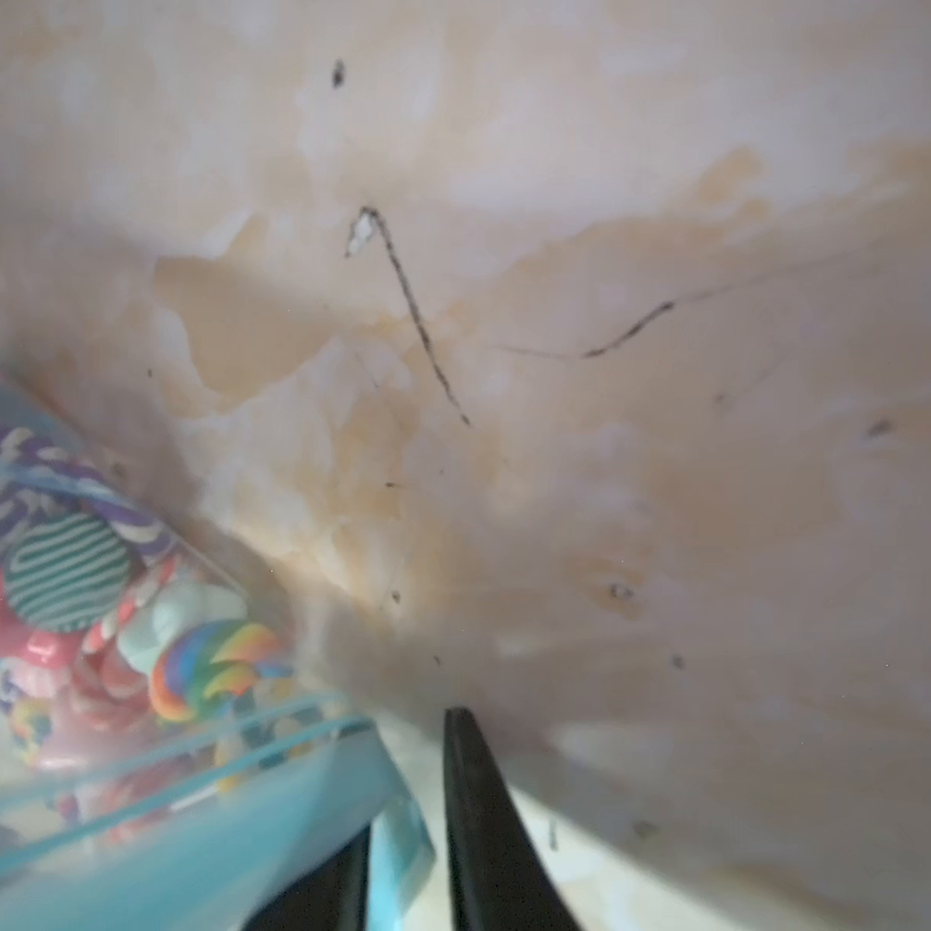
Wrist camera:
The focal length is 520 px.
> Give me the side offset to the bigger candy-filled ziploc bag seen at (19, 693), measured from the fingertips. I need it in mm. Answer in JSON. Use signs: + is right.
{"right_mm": -86}
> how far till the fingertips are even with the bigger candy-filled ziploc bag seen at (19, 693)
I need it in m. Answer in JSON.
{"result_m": 0.017}
